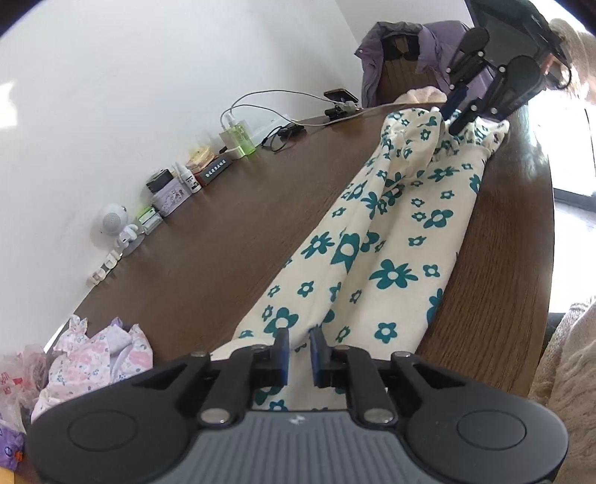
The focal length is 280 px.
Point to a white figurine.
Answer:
[111,223]

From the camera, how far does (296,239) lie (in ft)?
1.016

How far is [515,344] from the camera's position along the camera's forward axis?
0.130 meters

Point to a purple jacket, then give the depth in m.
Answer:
[402, 56], 0.710 m

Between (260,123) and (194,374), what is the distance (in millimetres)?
909

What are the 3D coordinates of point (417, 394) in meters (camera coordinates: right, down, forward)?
(0.033, 0.034, 0.066)

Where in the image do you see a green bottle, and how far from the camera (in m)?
[240,135], 0.661 m

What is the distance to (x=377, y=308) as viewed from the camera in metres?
0.177

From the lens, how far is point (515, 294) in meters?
0.151

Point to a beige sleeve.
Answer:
(566, 372)

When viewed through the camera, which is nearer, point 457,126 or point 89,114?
point 457,126

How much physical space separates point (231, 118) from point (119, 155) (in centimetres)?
31.5

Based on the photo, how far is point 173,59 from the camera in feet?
1.865

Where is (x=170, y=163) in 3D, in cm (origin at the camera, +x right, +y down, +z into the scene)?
(-35.5, -29.9, 67.5)

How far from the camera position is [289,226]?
33.7 cm

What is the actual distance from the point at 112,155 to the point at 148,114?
0.493 feet

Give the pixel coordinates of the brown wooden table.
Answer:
(223, 231)

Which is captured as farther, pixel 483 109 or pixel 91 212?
pixel 91 212

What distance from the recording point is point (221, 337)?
254mm

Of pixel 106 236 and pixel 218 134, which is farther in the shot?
pixel 218 134

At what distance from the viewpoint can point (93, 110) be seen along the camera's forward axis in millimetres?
475

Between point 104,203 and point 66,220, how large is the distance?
11.6 cm
